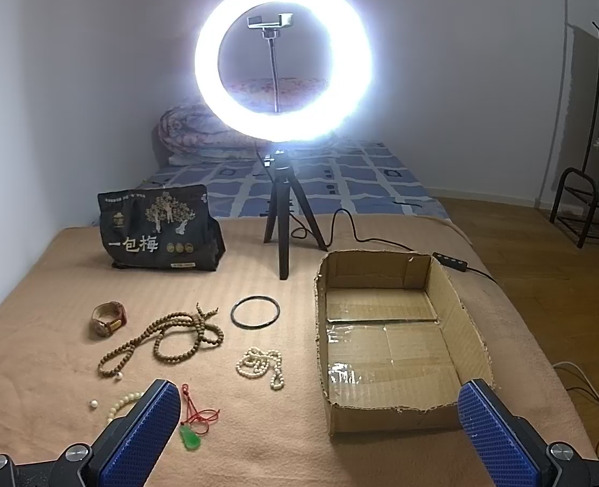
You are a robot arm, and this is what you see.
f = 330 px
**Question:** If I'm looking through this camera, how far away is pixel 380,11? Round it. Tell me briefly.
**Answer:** The camera sees pixel 380,11 at a depth of 136 centimeters.

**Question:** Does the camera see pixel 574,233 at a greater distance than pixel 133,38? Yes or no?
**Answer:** Yes

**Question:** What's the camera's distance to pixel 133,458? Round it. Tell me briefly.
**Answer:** The picture puts pixel 133,458 at a depth of 7 centimeters.

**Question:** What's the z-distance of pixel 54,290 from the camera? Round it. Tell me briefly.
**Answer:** The picture puts pixel 54,290 at a depth of 51 centimeters.

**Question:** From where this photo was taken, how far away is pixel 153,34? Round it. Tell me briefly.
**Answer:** Pixel 153,34 sits 108 centimeters from the camera.

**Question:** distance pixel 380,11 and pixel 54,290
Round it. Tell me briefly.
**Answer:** distance from pixel 380,11 to pixel 54,290 is roughly 177 centimeters

